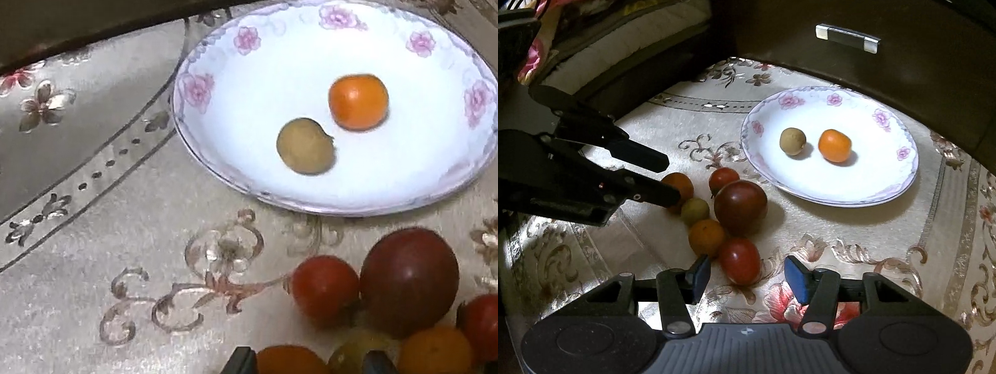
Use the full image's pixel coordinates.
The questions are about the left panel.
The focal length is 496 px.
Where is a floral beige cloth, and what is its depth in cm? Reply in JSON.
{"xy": [40, 263], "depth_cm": 22.2}
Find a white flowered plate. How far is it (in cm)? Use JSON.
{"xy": [473, 156], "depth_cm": 23.0}
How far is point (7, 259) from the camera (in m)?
0.222
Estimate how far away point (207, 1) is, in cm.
33.3
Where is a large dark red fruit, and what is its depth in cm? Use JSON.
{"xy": [410, 283], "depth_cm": 18.8}
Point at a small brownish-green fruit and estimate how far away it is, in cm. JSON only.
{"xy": [305, 144], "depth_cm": 23.3}
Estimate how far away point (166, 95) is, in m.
0.291
